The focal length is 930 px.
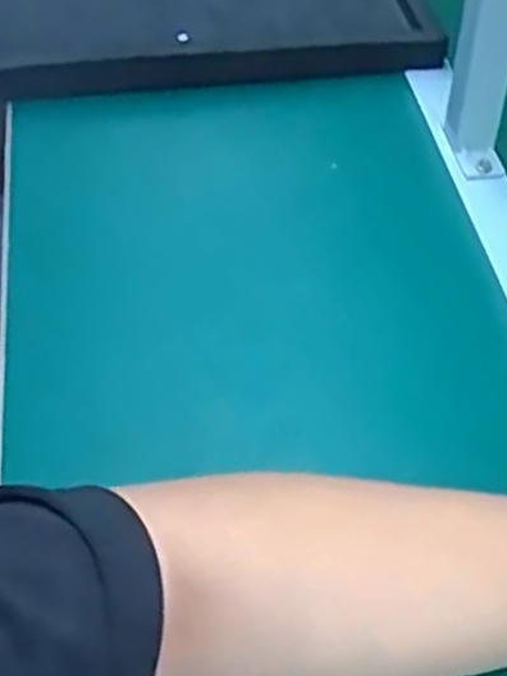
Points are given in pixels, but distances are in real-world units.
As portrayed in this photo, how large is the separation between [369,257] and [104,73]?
239 mm

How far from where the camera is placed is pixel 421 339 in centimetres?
70.2

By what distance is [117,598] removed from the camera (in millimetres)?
329

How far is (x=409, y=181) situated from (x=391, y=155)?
0.02 m

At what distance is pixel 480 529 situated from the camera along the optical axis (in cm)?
37.1

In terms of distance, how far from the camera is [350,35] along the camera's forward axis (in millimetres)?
770

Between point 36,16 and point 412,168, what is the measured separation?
0.36 meters

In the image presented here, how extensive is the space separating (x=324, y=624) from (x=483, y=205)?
14.37 inches

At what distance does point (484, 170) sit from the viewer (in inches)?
25.43

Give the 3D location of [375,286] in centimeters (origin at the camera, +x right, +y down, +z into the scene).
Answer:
(9.3, -3.9, 69.9)

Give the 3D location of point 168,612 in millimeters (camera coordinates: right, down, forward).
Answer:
(-31, 102, 343)

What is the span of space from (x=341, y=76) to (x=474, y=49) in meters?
0.16

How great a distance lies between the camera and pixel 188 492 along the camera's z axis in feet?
1.25

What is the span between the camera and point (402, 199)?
657mm

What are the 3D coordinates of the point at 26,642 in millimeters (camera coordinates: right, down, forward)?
(-71, 96, 299)

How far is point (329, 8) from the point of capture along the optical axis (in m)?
0.78

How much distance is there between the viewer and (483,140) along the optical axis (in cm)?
64.8
